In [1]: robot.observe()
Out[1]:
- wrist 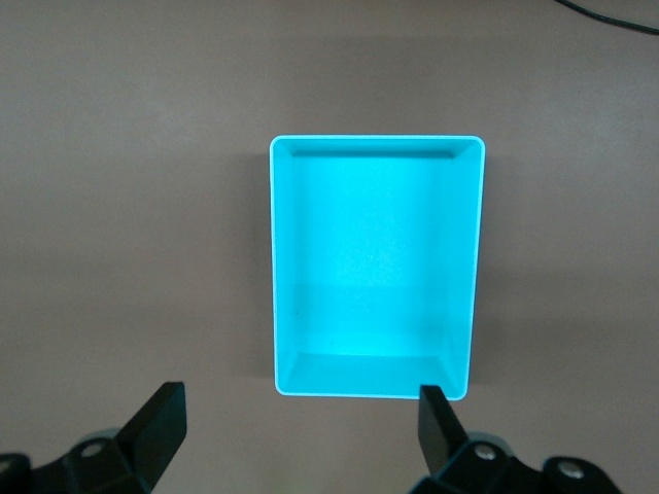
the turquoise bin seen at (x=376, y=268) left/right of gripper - right
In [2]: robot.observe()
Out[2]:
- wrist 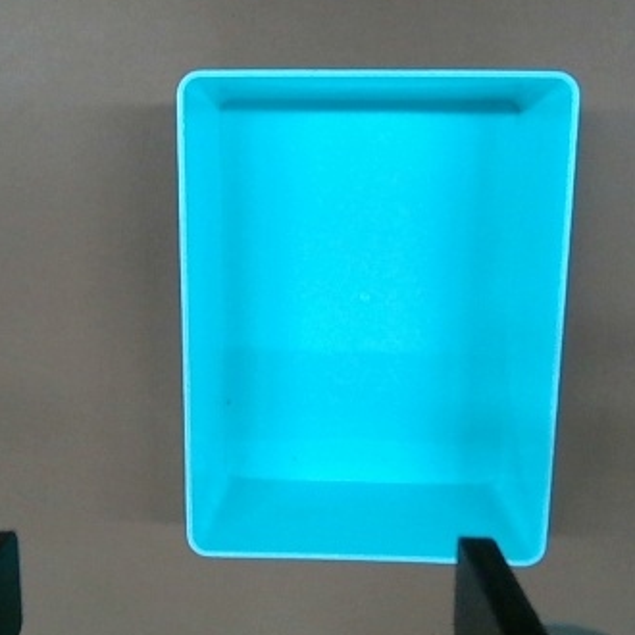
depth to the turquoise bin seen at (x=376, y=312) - 568 mm
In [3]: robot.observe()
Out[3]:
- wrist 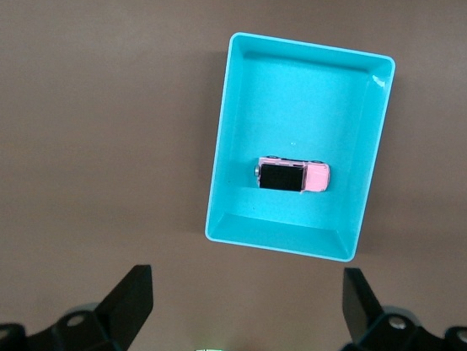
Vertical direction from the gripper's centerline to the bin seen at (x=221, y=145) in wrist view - up
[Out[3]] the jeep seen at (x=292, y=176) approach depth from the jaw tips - 379 mm
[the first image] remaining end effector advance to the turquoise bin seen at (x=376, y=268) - 406 mm
